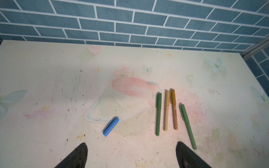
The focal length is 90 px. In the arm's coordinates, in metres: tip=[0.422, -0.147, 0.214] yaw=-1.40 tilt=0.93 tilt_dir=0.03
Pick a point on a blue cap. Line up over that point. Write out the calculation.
Blue cap: pixel (111, 126)
Spot straight below the gripper: (116, 143)
Error right in the image ≈ -0.020 m
Error up in the image ≈ 0.041 m
Image right, in the arm's axes = (cos(yaw), sin(yaw)) = (cos(-1.40), sin(-1.40)) = (0.170, -0.985)
Image up, in the arm's axes = (-sin(yaw), cos(yaw)) = (0.985, 0.170)
Move = error right × image right + error up × image up = -0.020 × (0.170, -0.985) + 0.041 × (0.985, 0.170) = (0.037, 0.027) m
New position = tip + move = (0.422, -0.147) + (0.037, 0.027) = (0.459, -0.120) m
Distance to move = √(0.037² + 0.027²) = 0.046 m
Lined up before moving (within 0.02 m)? 0.046 ≥ 0.02, so no
